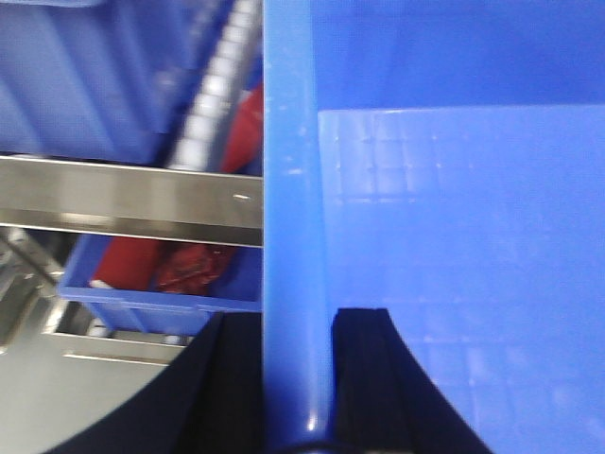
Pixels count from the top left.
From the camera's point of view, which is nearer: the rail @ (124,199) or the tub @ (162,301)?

rail

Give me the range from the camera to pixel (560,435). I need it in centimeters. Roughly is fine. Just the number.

24

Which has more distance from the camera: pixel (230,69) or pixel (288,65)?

pixel (230,69)

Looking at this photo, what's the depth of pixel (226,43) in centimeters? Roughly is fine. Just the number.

55

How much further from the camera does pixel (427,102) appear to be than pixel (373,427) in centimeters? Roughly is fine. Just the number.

25

